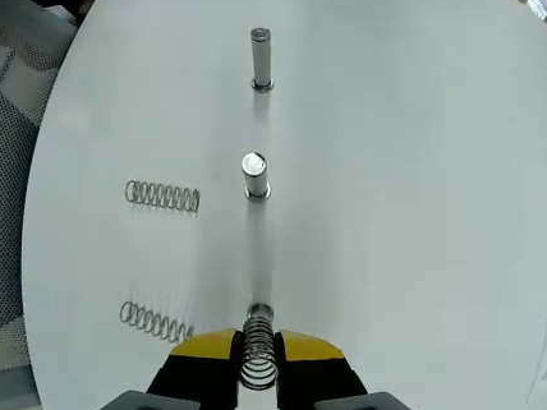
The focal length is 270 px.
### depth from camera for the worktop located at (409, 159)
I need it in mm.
189 mm

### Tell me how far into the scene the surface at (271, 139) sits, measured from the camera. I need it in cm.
18.7 cm

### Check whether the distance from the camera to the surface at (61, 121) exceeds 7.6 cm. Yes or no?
yes

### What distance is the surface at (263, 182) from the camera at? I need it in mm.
146 mm

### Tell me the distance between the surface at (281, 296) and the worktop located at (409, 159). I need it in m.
0.139 m

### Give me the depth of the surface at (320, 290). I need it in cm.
17.1 cm

